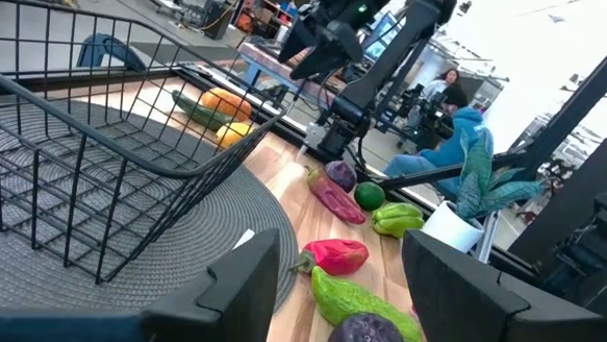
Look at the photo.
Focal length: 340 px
**Question:** What's the approach-axis offset to the red pepper at (x=338, y=255) from the fingertips?
**Answer:** Something like 241 mm.

**Question:** I need to line up with the basket at (x=98, y=167). How far sideways?
**Answer:** Roughly 229 mm left.

**Question:** Distance from the jaw tips to the basket at (x=98, y=167) along the approach axis?
**Answer:** Approximately 224 mm.

